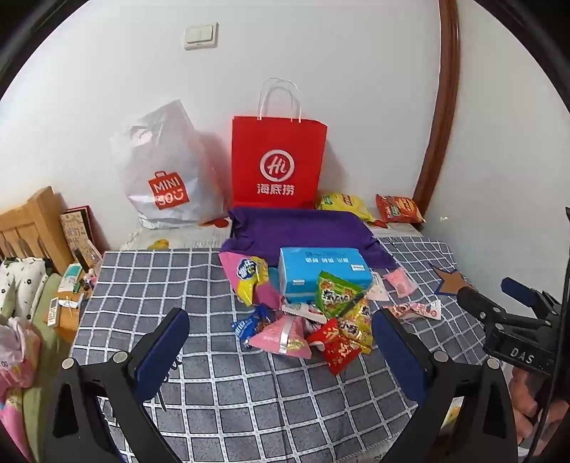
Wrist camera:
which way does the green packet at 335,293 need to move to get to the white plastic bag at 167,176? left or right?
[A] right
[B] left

B

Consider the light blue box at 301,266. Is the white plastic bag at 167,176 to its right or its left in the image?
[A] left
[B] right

A

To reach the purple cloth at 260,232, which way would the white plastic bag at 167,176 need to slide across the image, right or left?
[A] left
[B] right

B

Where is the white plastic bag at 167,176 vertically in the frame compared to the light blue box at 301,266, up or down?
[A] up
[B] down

A

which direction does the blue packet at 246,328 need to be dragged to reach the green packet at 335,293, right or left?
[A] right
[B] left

A

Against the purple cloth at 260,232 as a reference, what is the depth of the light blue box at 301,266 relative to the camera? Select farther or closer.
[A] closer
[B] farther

A

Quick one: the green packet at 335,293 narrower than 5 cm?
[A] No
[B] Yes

A

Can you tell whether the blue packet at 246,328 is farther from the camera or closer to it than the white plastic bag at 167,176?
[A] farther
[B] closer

B

